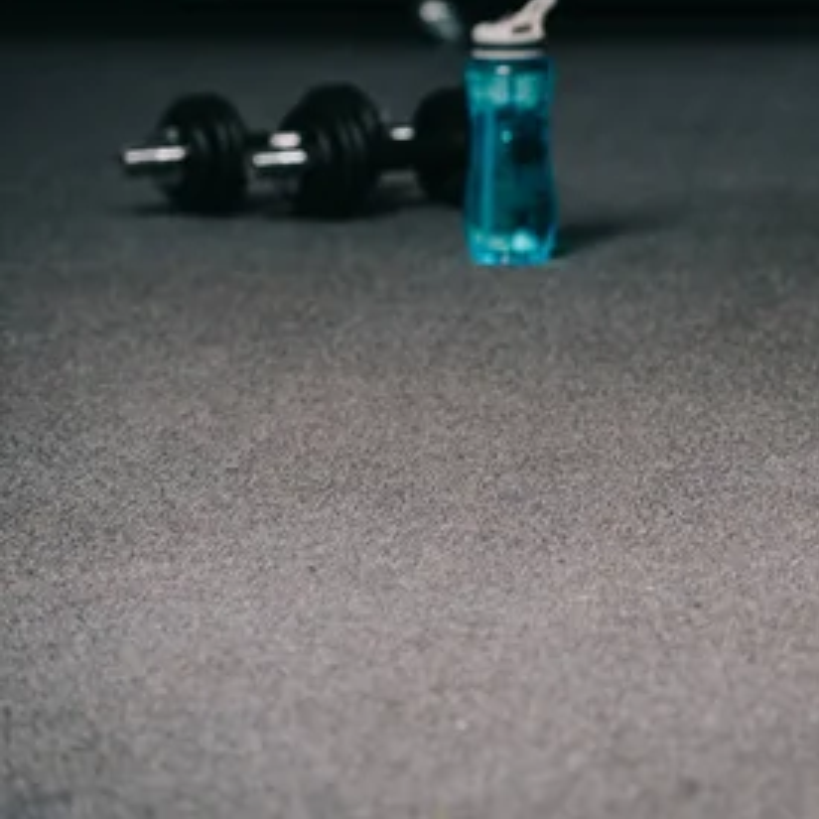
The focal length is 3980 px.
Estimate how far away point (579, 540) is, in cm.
292.6
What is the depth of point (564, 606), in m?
2.763
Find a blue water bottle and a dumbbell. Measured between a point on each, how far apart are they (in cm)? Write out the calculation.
Blue water bottle: at (510, 141), depth ≈ 428.2 cm
Dumbbell: at (364, 150), depth ≈ 448.5 cm
Difference across the image ≈ 18.4 cm
Depth difference = 448.5 - 428.2 = 20.3 cm
Straight-line distance = sqrt(difference across the image^2 + depth difference^2) = sqrt(18.4^2 + 20.3^2) = 27.4 cm
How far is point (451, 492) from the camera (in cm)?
306.7
